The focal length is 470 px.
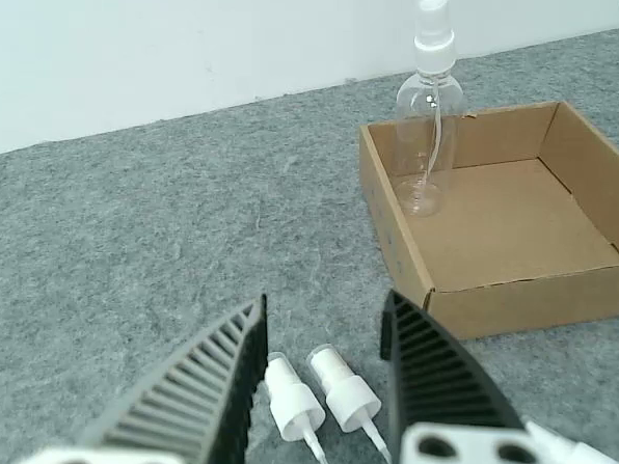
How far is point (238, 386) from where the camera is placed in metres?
0.095

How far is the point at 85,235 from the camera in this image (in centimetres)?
39.3

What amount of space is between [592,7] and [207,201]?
50.4 cm

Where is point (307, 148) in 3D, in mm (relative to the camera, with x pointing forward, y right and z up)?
(451, -1, 80)

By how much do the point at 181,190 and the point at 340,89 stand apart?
212 millimetres

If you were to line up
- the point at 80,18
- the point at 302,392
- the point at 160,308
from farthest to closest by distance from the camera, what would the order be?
the point at 80,18
the point at 160,308
the point at 302,392

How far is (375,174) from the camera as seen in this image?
33.6cm

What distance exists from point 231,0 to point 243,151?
5.91 inches

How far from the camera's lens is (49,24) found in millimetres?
449

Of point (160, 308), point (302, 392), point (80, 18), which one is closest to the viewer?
point (302, 392)

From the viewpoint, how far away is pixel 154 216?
40.2 cm

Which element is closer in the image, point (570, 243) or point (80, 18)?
point (570, 243)

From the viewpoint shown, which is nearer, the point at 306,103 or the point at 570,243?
the point at 570,243

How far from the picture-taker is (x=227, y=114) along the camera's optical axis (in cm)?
50.4

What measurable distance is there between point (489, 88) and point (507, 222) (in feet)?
0.672

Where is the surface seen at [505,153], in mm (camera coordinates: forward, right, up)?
(400, 168, 68)

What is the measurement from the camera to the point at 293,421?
0.239 m

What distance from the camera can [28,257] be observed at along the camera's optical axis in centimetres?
38.1

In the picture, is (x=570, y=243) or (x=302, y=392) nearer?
(x=302, y=392)

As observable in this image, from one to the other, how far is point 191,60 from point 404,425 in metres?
0.492

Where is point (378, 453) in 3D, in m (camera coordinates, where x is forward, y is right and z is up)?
(0.243, 0.036, -0.115)

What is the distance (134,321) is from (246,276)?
0.082 m

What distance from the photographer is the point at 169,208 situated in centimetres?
40.8
